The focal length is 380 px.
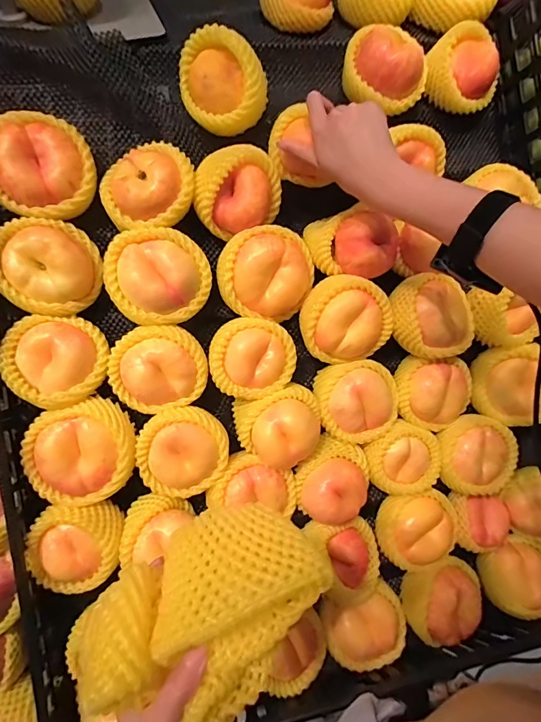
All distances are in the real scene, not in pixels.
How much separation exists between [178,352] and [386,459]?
0.944 feet

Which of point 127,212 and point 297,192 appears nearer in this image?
point 127,212

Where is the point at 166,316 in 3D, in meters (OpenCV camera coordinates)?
(-0.113, -0.048, 0.414)

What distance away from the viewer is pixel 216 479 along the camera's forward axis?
1.458 feet

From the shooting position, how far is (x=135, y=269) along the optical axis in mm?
403

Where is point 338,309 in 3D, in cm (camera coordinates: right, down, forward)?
(7.9, -5.9, 44.2)

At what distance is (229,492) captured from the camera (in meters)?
0.45

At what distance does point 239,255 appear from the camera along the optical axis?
42.7 centimetres

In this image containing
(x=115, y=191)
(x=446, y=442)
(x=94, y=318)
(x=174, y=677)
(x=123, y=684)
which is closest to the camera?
(x=123, y=684)

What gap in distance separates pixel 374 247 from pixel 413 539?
0.36 m

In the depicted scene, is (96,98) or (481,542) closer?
(96,98)

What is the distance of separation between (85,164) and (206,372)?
25.5 centimetres

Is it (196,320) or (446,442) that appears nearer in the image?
(196,320)

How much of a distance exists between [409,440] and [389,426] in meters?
0.03

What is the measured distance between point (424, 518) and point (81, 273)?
0.51 meters

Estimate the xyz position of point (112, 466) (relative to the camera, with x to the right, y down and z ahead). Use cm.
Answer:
(-17.0, 11.4, 41.2)

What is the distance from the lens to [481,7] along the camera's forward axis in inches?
19.11

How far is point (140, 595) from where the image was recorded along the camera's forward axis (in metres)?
0.24

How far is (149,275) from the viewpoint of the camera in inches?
15.90

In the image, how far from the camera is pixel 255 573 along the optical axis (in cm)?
22.4

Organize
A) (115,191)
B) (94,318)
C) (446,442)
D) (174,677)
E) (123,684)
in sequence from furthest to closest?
(446,442) → (94,318) → (115,191) → (174,677) → (123,684)

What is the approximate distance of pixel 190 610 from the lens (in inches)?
8.43

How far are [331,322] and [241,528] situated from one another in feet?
0.86
